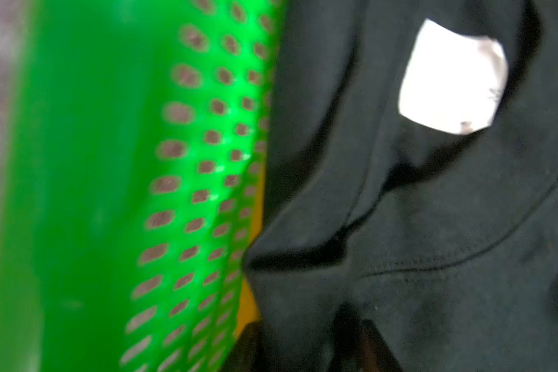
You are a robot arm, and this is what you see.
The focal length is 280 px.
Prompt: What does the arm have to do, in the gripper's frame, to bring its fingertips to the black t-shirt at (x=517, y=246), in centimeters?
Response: 7.3 cm right; 2.2 cm up; 1.5 cm forward

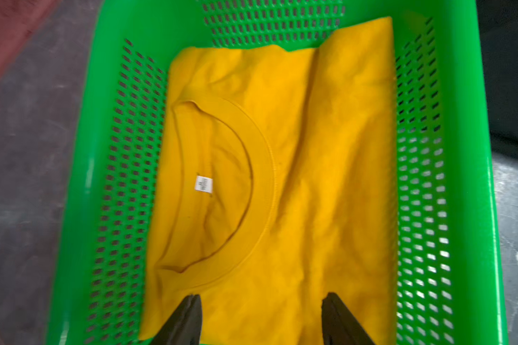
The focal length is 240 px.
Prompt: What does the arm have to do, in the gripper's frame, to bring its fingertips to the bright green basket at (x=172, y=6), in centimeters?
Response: 8.3 cm left; 11.7 cm up; 20.2 cm forward

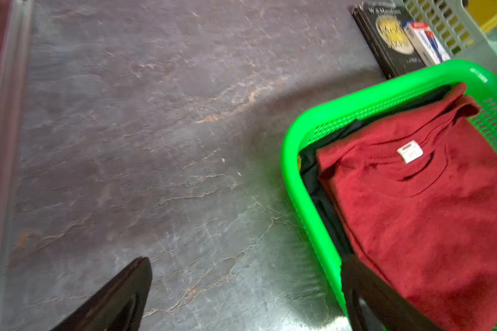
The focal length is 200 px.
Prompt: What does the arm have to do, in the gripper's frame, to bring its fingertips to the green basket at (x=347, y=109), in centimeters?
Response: 12.5 cm right; 2.5 cm up; 17.4 cm forward

